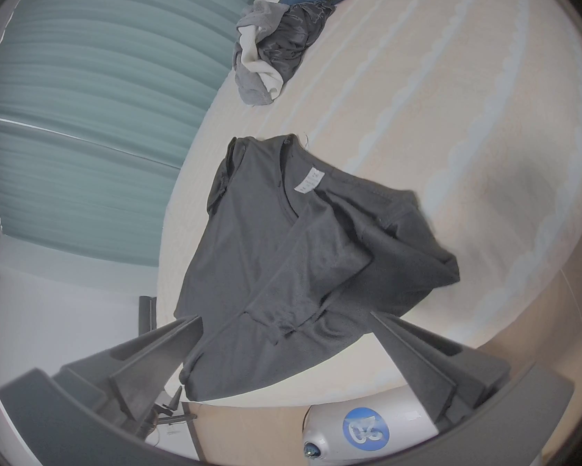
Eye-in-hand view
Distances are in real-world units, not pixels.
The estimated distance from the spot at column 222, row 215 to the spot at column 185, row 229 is 35.2 centimetres.
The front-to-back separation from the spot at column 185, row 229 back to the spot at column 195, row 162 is 17.6 centimetres.
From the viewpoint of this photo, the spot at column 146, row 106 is 96.0 centimetres away.
